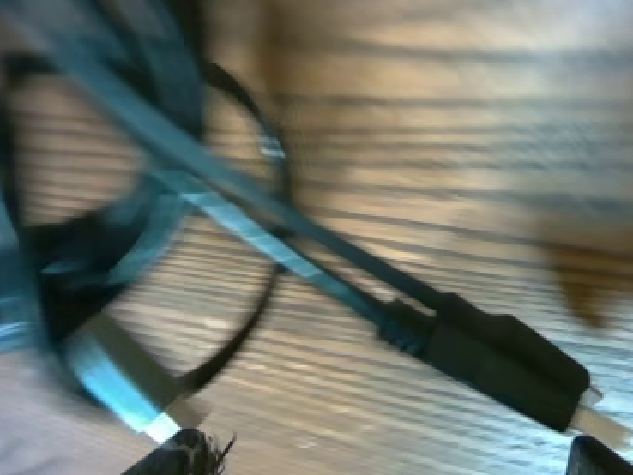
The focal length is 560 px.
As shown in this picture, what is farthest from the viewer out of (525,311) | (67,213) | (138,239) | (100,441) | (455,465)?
(100,441)

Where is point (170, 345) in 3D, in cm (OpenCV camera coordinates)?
(-5.0, 3.8, 20.3)

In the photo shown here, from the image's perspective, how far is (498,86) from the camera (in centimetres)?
12.0

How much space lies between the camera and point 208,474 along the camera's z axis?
0.093 m

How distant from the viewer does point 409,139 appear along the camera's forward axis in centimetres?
13.5

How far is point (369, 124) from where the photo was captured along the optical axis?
0.460 feet

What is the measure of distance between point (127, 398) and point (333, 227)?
0.070m

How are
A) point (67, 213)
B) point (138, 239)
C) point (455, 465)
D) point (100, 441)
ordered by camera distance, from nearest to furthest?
point (138, 239) < point (455, 465) < point (67, 213) < point (100, 441)

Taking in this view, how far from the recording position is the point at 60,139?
0.209 m

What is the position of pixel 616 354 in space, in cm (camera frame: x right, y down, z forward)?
(6.8, 2.7, 11.7)

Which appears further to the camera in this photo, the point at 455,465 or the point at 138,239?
the point at 455,465

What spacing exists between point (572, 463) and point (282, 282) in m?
0.100

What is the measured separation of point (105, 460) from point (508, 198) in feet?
0.674

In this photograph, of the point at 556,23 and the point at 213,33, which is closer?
the point at 556,23

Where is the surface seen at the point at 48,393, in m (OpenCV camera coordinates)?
(-0.114, 0.068, 0.255)

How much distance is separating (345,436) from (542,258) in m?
0.084

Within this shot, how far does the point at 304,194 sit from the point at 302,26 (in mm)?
43

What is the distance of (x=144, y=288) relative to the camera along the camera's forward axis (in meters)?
0.203

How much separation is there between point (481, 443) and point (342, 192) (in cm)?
7.7

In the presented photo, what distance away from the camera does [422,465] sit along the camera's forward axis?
154 millimetres

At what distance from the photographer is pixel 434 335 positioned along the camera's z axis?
104mm

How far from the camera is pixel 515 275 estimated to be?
0.127 meters

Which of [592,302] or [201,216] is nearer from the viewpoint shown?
[592,302]
